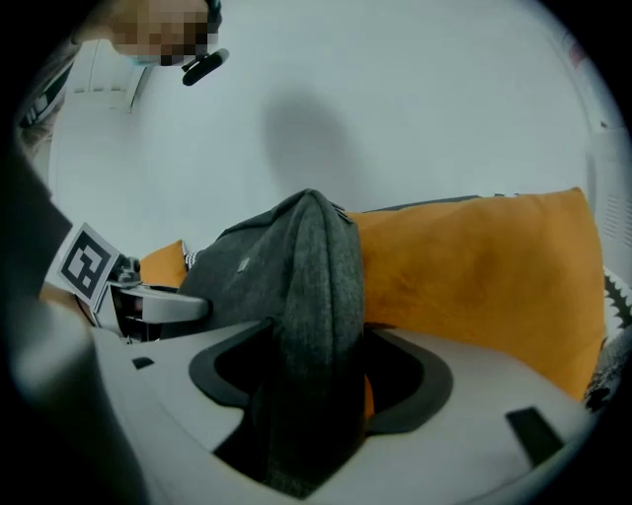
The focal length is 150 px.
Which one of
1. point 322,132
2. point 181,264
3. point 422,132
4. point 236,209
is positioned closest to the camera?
point 422,132

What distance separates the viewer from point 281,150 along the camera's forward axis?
1.182 feet

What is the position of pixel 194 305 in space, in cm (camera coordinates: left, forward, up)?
(12.5, 12.1, -5.4)

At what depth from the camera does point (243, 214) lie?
0.49 metres

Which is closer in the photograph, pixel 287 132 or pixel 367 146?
pixel 367 146

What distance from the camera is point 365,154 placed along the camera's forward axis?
0.30 meters

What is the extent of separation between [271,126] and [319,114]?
0.15 metres

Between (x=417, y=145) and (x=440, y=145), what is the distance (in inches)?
2.16

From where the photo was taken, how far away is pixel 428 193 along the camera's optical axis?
27.8 centimetres

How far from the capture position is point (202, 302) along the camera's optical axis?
137mm

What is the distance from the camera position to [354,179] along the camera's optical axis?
32.9 centimetres

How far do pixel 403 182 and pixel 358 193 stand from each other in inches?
4.16

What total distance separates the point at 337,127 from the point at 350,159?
0.280 feet

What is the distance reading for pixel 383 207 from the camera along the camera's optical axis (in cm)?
32.8

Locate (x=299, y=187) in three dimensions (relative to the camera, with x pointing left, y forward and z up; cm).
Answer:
(4.9, 38.5, 17.4)

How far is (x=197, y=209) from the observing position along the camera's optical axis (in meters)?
0.61

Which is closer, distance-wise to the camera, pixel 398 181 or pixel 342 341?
pixel 342 341

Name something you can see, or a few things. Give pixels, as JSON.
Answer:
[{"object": "orange cushion", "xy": [474, 266]}, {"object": "backpack", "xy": [296, 256]}]
